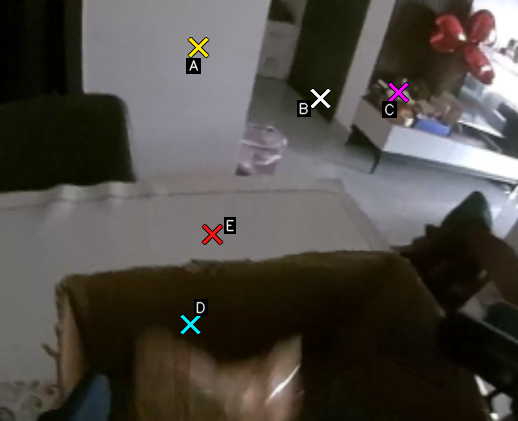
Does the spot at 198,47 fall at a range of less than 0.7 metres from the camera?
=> no
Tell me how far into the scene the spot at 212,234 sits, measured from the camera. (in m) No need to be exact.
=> 0.45 metres
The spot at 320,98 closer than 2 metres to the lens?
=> no
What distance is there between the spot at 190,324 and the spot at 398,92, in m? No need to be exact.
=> 2.24 metres
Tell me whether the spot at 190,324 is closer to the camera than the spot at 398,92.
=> yes
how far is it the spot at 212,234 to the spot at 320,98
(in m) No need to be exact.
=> 2.70 metres
